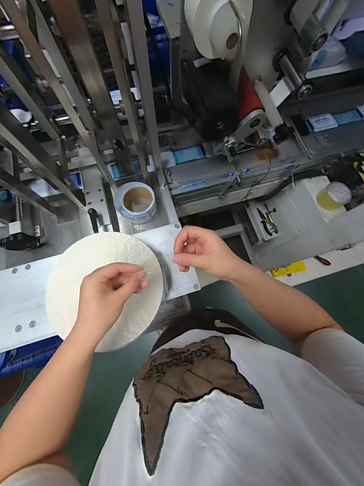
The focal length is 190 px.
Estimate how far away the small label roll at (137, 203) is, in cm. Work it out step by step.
Edge pixels: (113, 202), (156, 202)
Actual size across the line of sight ≈ 11.9 cm
Size in the image = 156 − 113 = 43 px
Distance from the camera = focal length × actual size / size in the image = 190 × 11.9 / 43 = 52.6 cm
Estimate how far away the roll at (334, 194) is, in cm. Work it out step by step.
Edge pixels: (319, 206), (349, 188)
Actual size across the line of sight ≈ 12.5 cm
Size in the image = √((349 − 319)² + (206 − 188)²) = 35 px
Distance from the camera = focal length × actual size / size in the image = 190 × 12.5 / 35 = 67.9 cm
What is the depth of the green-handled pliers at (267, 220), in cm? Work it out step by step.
Edge pixels: (257, 207), (272, 236)
Actual size across the line of sight ≈ 16.1 cm
Size in the image = √((272 − 257)² + (236 − 207)²) = 33 px
Distance from the camera = focal length × actual size / size in the image = 190 × 16.1 / 33 = 92.7 cm
